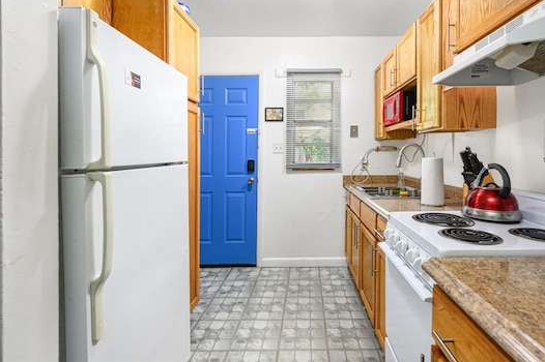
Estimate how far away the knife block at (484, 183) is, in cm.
154.9
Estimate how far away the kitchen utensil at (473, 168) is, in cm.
156.0
